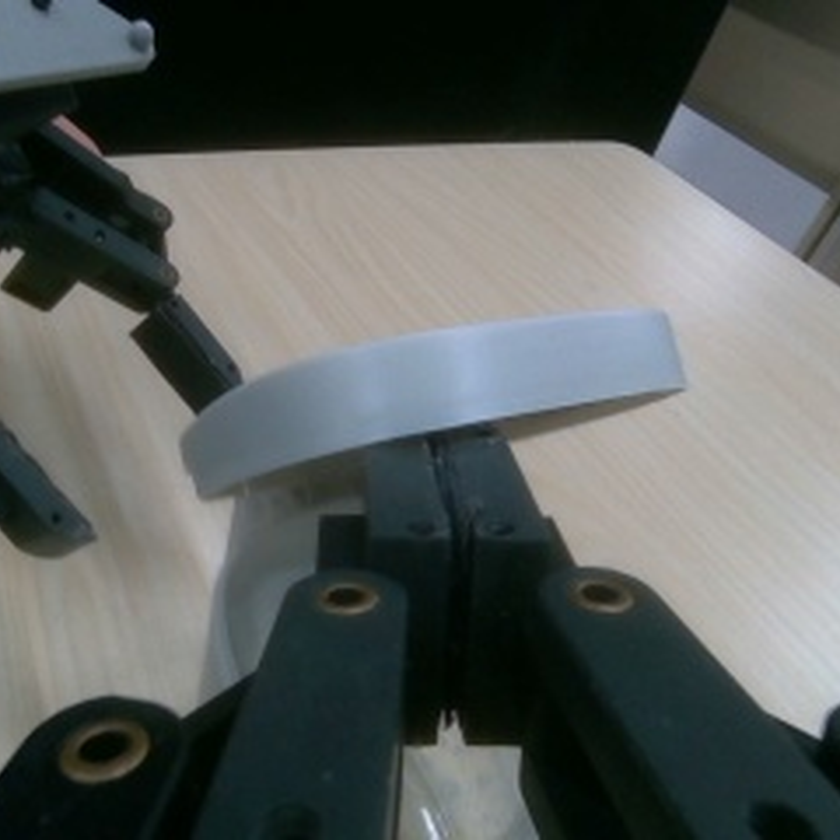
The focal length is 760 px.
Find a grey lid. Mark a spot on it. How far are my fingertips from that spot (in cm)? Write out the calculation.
Where the fingertips would meet: pixel (416, 464), depth: about 11.2 cm
Grey lid: pixel (439, 393), depth: about 9.8 cm
Ahead = object depth - fingertip depth = 9.8 - 11.2 = -1.4 cm
Right of the fingertips: about 0.2 cm
Down from the fingertips: about -1.0 cm
Straight-line distance = sqrt(ahead^2 + right^2 + down^2) = sqrt((-1.4)^2 + 0.2^2 + (-1.0)^2) = 1.7 cm
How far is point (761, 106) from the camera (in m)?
1.46
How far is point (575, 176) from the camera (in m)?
0.57
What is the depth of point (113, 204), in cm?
23.7
